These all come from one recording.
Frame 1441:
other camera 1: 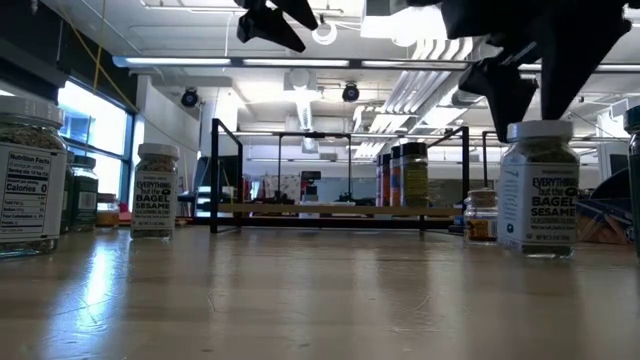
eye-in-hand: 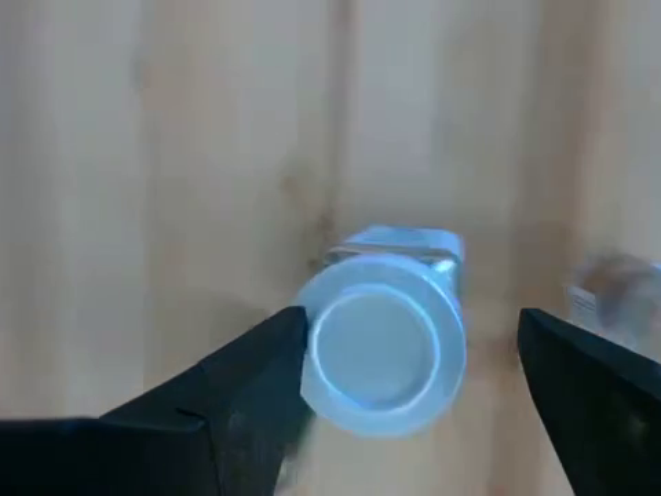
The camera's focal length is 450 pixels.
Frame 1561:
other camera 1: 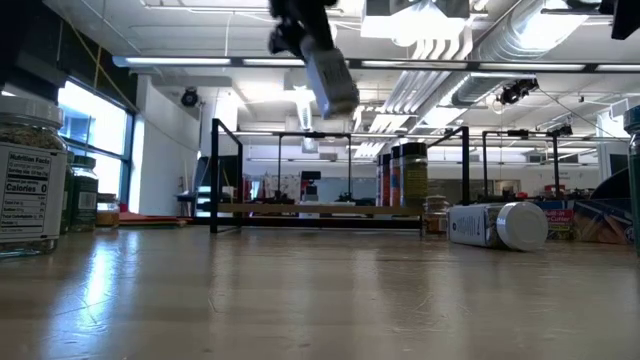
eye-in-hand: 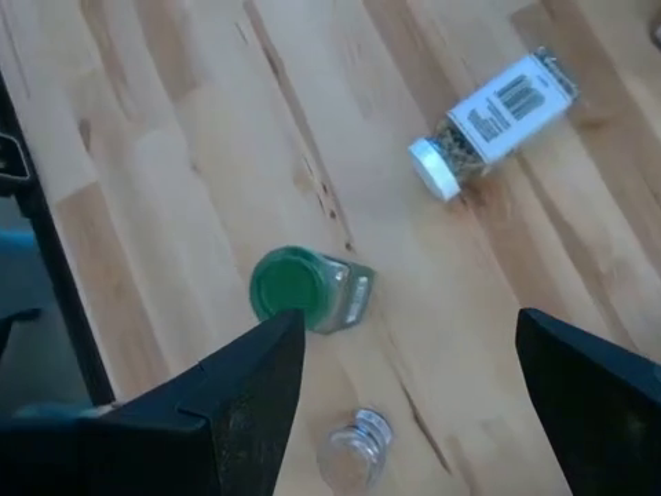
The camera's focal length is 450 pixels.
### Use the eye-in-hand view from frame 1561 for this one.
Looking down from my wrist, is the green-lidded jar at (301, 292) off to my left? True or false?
True.

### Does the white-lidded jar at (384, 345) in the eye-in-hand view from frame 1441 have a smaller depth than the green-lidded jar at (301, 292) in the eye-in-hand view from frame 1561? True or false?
True.

